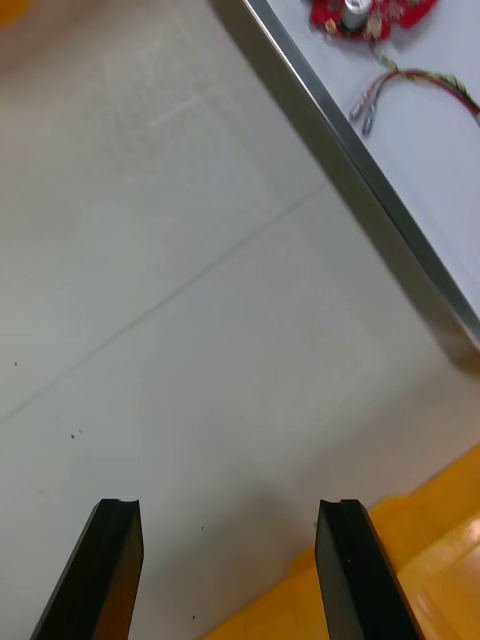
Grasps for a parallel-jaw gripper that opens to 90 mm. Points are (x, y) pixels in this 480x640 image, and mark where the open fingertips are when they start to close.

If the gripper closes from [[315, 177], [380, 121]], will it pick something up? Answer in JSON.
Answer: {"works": true}

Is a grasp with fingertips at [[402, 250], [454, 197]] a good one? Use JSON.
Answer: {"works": false, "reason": "slips"}

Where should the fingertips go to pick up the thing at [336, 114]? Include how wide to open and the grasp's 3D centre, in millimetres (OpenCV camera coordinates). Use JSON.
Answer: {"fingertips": [[326, 166], [371, 133]], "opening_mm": 37, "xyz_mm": [77, -111, 256]}

